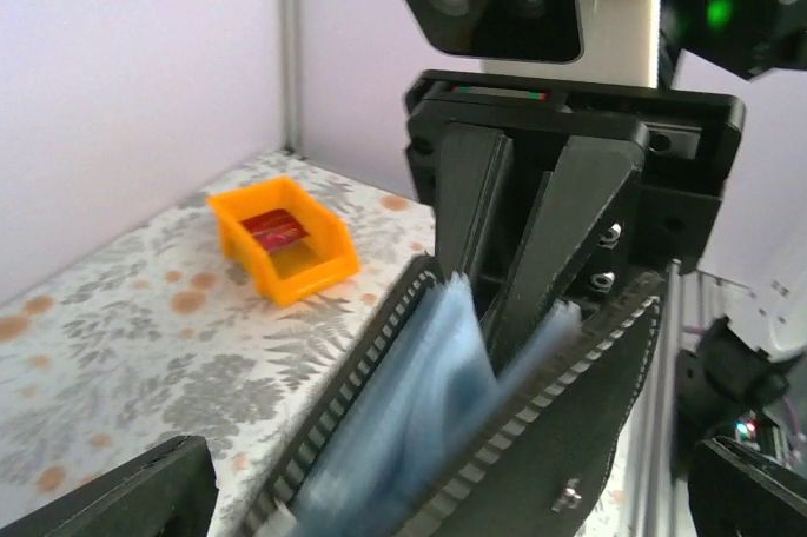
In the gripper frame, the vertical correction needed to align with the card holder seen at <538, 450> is 1.2 cm up.
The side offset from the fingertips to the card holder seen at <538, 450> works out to 1.4 cm to the right.
